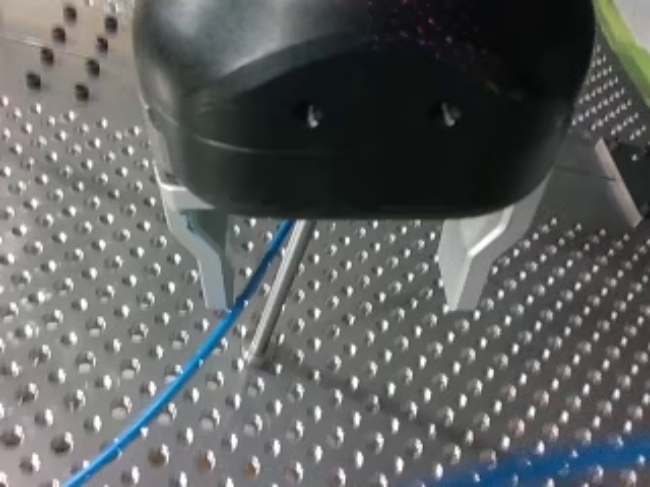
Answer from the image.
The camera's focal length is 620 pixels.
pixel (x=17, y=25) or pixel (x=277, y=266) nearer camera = Pixel (x=277, y=266)
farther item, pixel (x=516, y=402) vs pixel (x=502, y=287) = Pixel (x=502, y=287)
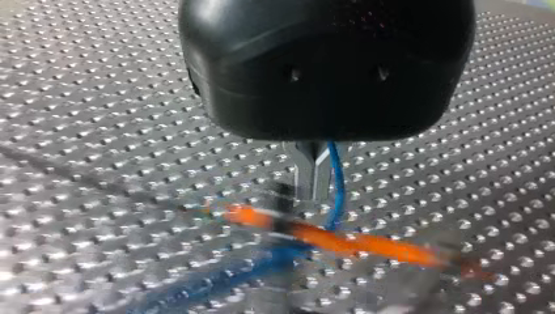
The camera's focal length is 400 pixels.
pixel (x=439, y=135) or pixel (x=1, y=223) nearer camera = Pixel (x=1, y=223)
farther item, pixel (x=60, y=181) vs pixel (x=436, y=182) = Pixel (x=436, y=182)
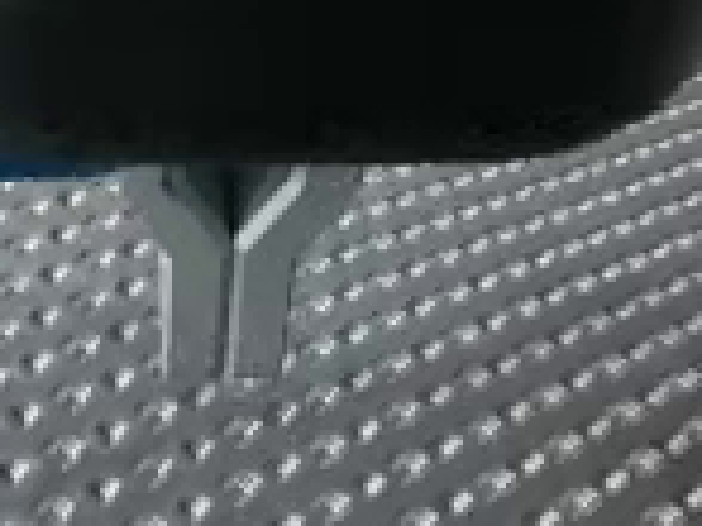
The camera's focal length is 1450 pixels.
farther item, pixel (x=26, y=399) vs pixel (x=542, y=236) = Pixel (x=542, y=236)
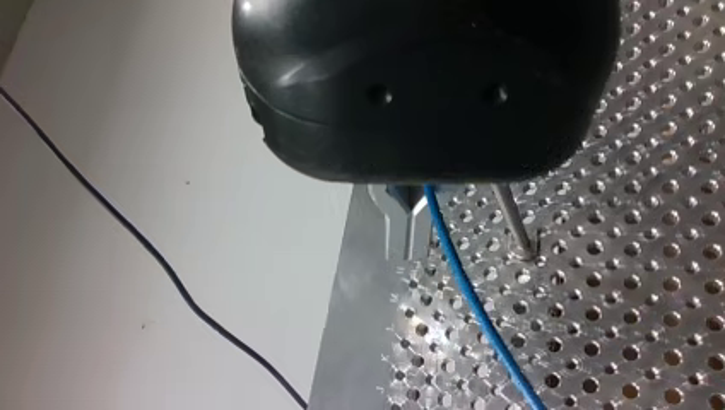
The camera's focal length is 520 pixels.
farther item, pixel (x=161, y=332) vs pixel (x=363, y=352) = Pixel (x=161, y=332)
